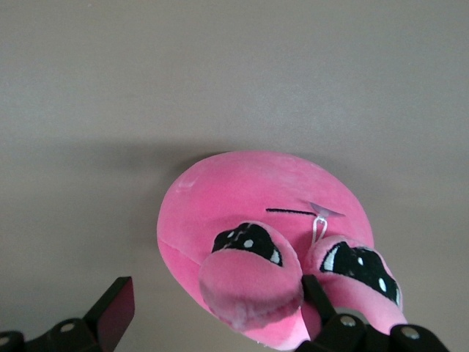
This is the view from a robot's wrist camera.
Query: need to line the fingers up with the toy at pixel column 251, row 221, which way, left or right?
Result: right
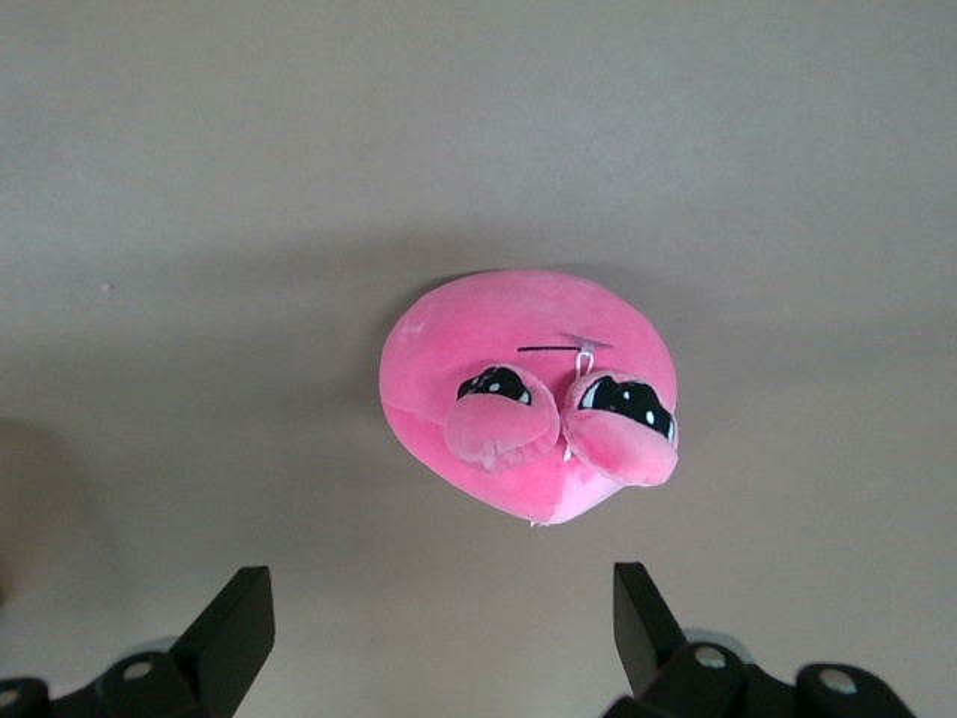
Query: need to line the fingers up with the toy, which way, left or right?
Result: right
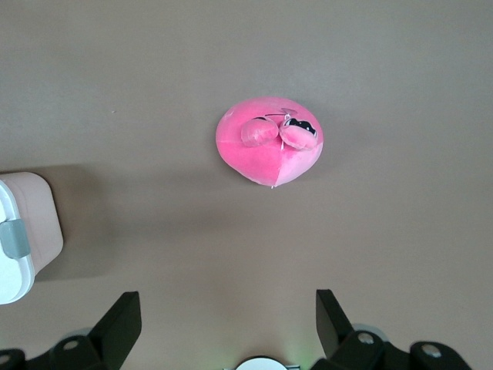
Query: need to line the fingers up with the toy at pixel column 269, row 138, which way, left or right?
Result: right
